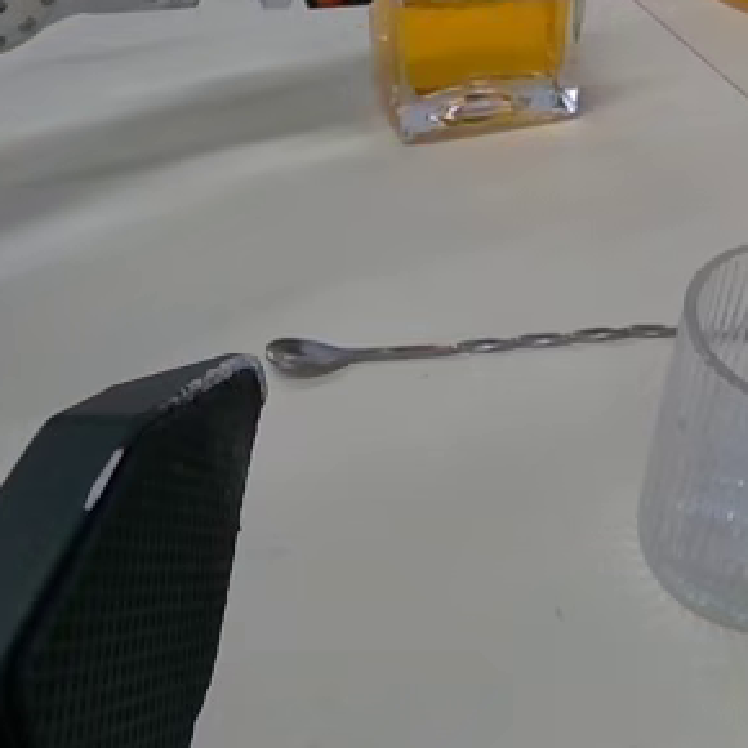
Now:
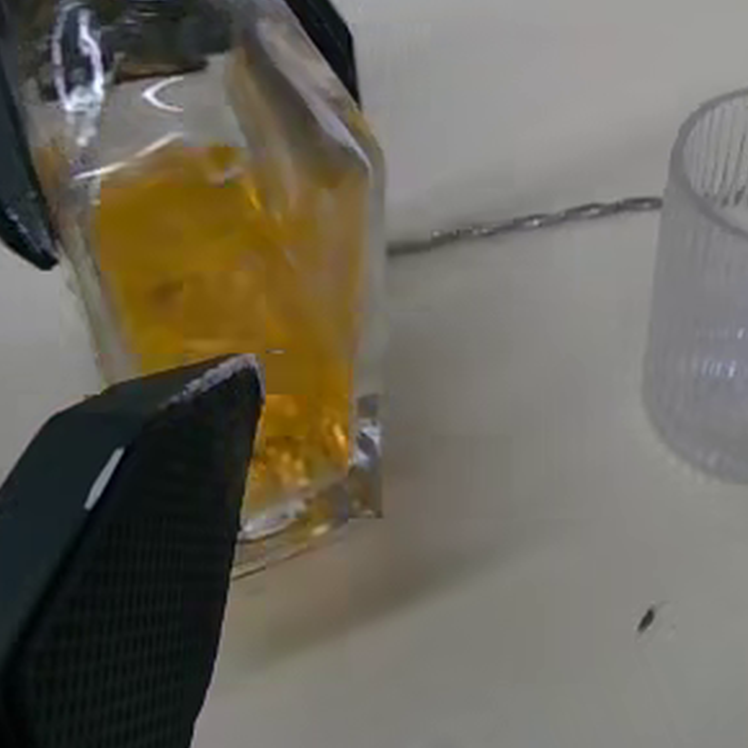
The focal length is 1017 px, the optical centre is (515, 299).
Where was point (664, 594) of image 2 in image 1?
[643, 738]
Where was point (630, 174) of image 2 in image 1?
[641, 307]
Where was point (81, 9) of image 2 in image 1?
moved
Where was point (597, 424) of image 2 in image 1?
[590, 553]
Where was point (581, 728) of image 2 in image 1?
out of view
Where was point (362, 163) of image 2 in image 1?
moved
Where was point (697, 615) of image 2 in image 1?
out of view
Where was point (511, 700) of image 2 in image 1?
out of view
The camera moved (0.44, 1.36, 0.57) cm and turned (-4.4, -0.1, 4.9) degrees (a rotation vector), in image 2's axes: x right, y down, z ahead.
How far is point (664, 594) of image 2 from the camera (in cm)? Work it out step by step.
Same point in image 1: (643, 738)
Lens distortion: small
With the camera's turn undone = (643, 738) rotated by (4.4, 0.1, -4.9) degrees = (674, 636)
Shift in y = 636 − 594 = 42 px
Pixels from centre = 636 − 299 = 337 px
Depth = (focal length × move down − pixels from centre × move ahead) ÷ shift = (1017 × 1.36 − 337 × 0.57) ÷ 42 = (1383.12 − 192.09) ÷ 42 = 1191.03 ÷ 42 = 28.4 cm
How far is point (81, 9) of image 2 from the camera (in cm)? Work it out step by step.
Same point in image 1: it moved, so can't triangulate
Depth ≈ 16.3 cm
